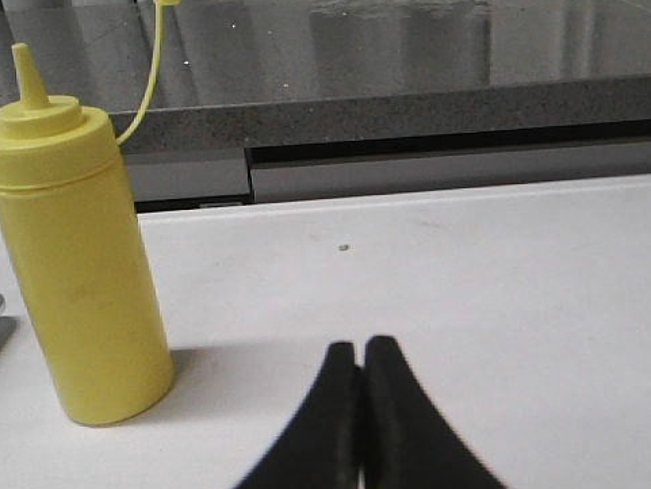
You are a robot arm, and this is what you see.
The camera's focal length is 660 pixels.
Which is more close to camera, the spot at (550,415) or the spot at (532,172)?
The spot at (550,415)
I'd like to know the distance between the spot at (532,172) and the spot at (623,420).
Roughly 30.1 centimeters
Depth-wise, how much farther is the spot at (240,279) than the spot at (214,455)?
Roughly 14.8 centimeters
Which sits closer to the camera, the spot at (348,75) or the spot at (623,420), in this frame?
The spot at (623,420)
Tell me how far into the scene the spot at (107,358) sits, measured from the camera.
Roughly 36.5 centimeters
